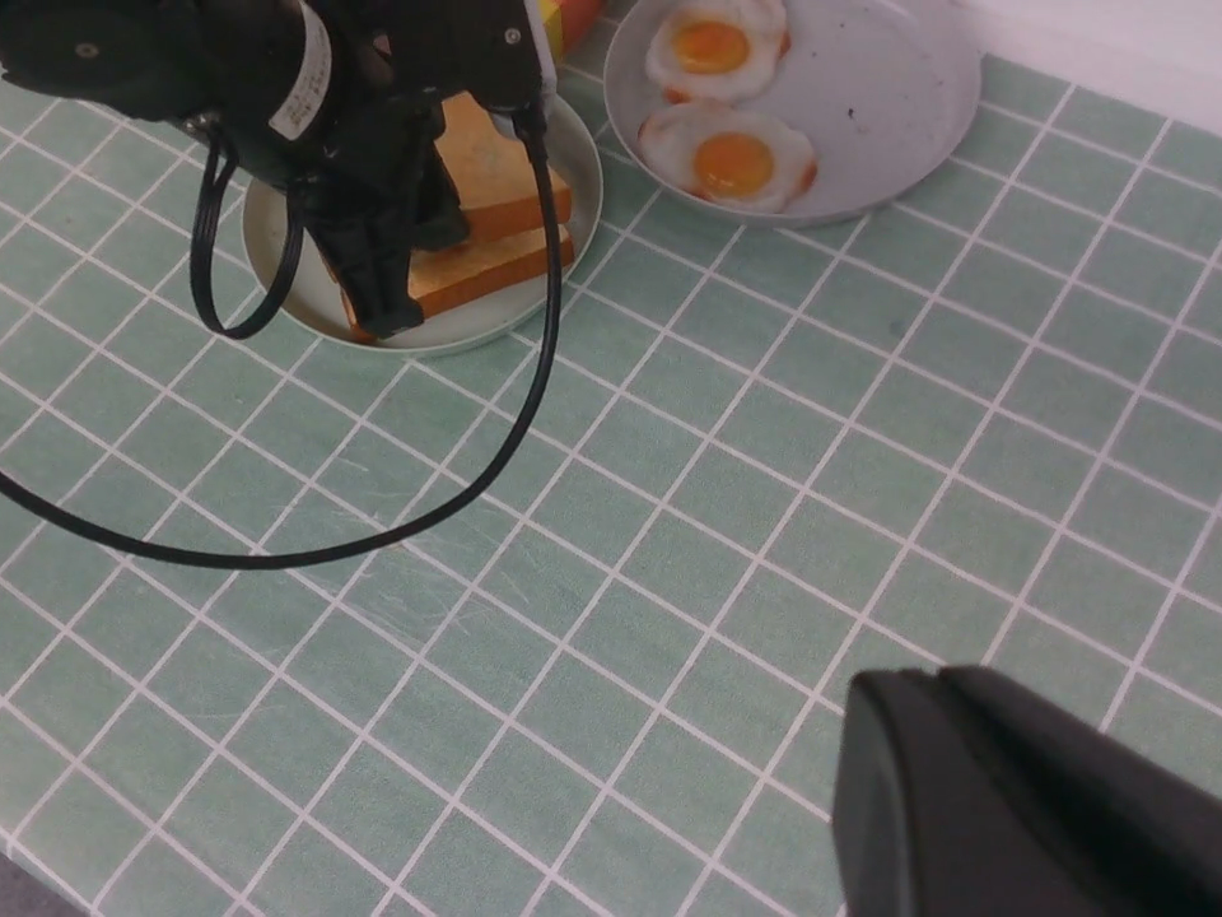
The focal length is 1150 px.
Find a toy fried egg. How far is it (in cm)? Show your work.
Location: (721, 46)
Opposite edges: (648, 51), (786, 51)
Apparent size = 786 - 648 = 138 px
True size: about 7.2 cm
Distance = focal length * true size / apparent size = 1150 * 7.2 / 138 = 60.0 cm
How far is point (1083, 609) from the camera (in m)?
0.474
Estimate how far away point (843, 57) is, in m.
0.616
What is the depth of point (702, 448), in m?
0.531
